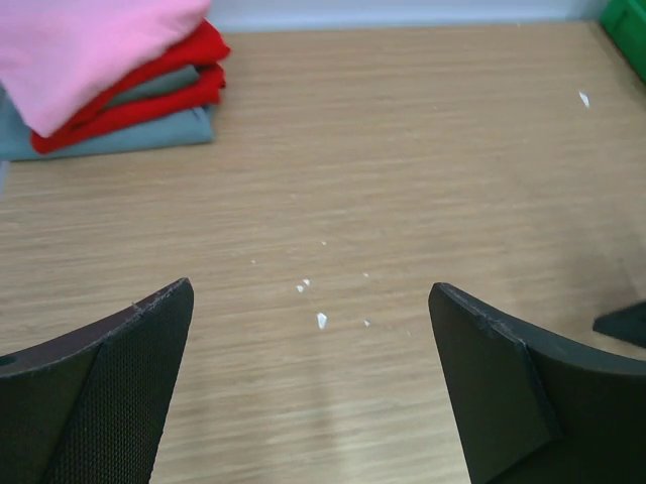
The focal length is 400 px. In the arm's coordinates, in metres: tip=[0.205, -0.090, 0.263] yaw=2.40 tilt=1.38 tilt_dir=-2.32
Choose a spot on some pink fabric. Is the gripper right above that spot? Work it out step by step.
Pink fabric: pixel (66, 49)
Going straight down, the gripper lands at: (302, 393)
Offset right in the picture ~ -0.252 m
Offset up in the picture ~ 0.317 m
Picture right, in the arm's axes = (cos(yaw), sin(yaw)) = (cos(2.40), sin(2.40)) = (-0.737, 0.675)
Picture up, in the arm's axes = (-sin(yaw), cos(yaw)) = (-0.675, -0.737)
Move = offset right * picture right + offset up * picture up = -0.252 * (-0.737, 0.675) + 0.317 * (-0.675, -0.737) = (-0.028, -0.404) m
New position = tip + move = (0.205, -0.090) + (-0.028, -0.404) = (0.177, -0.494) m
Distance to move = sqrt((-0.028)**2 + (-0.404)**2) = 0.405 m
Lined up (within 0.02 m)? 0.405 >= 0.02, so no
